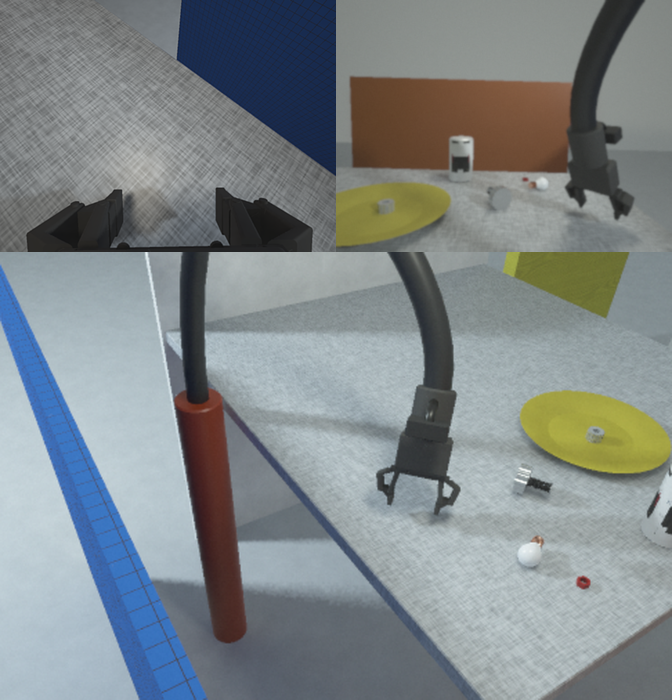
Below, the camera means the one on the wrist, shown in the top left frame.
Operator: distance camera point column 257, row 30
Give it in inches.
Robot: 16.6 in
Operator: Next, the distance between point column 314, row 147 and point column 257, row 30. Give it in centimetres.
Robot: 40.5 cm
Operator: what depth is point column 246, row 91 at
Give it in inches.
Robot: 23.1 in
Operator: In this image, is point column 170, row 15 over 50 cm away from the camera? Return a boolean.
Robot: true
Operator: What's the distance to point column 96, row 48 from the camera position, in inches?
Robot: 7.7 in
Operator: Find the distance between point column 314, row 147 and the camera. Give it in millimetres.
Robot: 555 mm
